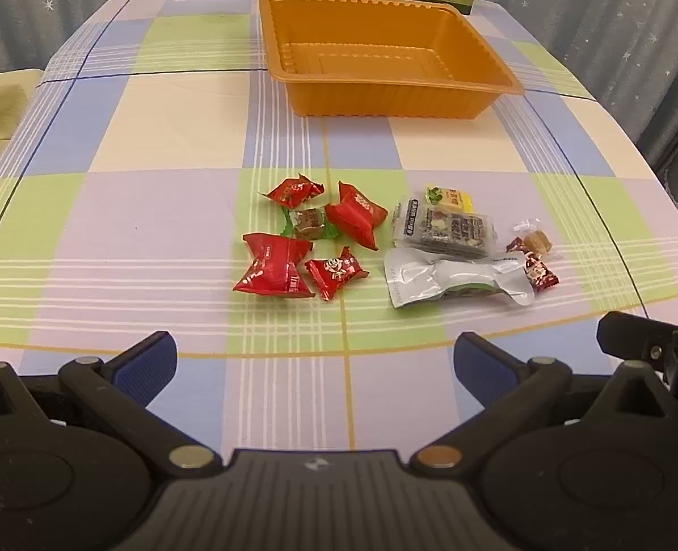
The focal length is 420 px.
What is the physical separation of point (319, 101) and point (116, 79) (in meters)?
0.254

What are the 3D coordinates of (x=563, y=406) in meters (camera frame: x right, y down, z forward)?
(0.053, 0.032, 0.087)

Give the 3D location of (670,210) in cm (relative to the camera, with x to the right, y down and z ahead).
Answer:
(43.3, -7.0, 42.0)

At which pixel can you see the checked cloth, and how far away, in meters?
(144, 215), 0.314 meters

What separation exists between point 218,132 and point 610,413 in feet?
1.289

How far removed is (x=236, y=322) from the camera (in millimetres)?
277

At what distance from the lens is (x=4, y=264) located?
0.865 feet

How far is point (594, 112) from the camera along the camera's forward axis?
0.523 metres

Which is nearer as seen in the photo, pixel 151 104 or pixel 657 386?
pixel 657 386

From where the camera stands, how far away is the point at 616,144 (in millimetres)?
483

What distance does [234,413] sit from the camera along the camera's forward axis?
0.796 ft

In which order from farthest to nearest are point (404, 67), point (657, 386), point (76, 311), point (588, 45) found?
point (588, 45)
point (404, 67)
point (76, 311)
point (657, 386)

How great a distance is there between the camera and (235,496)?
0.054 m

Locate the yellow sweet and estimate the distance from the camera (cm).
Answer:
(451, 197), 35.4 cm

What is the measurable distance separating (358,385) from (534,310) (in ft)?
0.519

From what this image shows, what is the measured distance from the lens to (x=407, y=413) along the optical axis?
0.258 m

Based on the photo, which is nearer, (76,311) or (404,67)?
(76,311)

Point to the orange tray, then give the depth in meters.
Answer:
[383, 94], 0.387 meters

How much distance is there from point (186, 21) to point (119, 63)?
0.143 meters

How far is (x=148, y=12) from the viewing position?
52.1 cm
